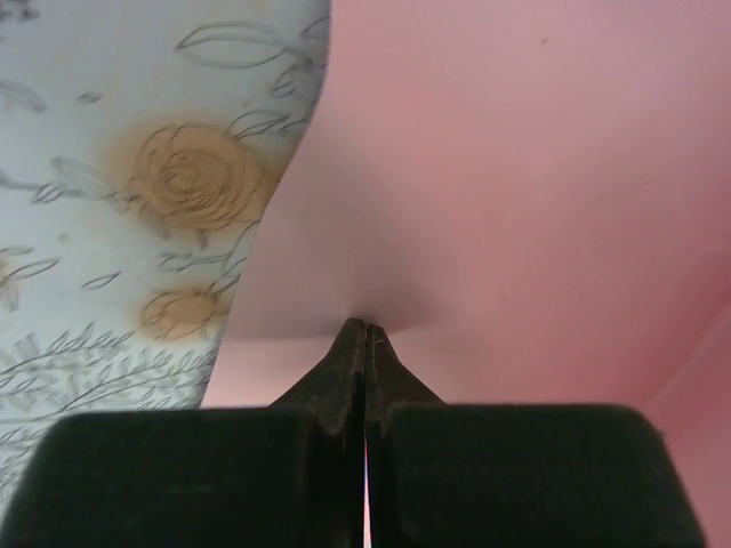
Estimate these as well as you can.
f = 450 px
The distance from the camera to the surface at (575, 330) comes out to 18.9 cm.
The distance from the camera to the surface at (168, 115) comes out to 9.3 cm.
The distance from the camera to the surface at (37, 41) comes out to 7.9 cm.
